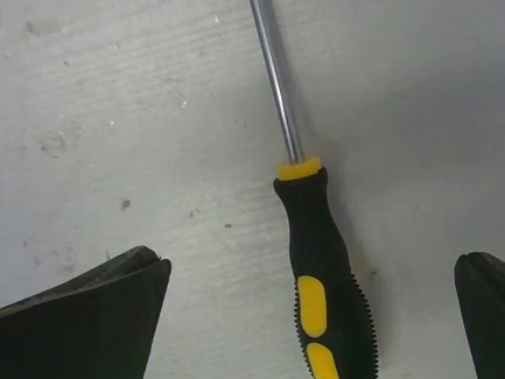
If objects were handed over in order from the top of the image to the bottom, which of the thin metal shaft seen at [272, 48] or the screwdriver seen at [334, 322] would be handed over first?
the thin metal shaft
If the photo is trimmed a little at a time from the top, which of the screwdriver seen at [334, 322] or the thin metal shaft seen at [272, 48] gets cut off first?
the thin metal shaft
